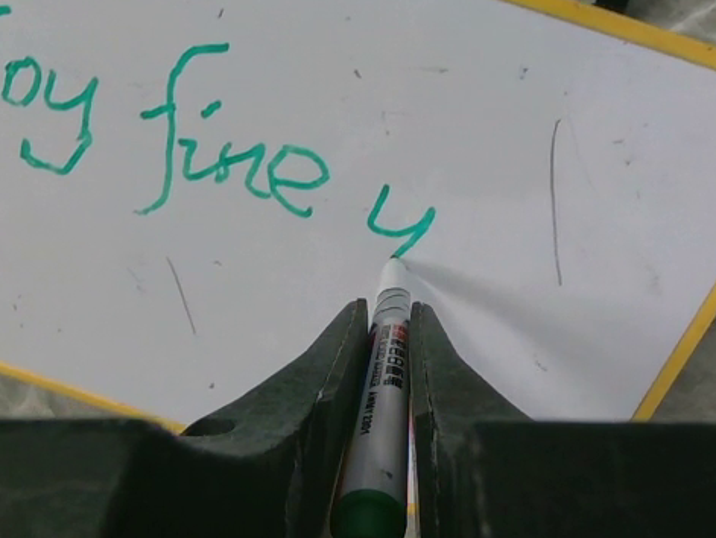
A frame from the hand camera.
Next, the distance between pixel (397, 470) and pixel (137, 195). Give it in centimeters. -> 16.1 cm
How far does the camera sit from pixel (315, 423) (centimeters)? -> 8.1 cm
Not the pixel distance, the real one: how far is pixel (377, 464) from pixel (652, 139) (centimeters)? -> 13.3 cm
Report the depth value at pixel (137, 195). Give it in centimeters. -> 21.4 cm
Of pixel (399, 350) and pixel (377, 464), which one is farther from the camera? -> Pixel (399, 350)
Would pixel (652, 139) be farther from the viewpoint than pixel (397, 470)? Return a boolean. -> True
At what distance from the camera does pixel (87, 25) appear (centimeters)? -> 19.2 cm
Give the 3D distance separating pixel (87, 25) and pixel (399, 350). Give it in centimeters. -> 14.8 cm
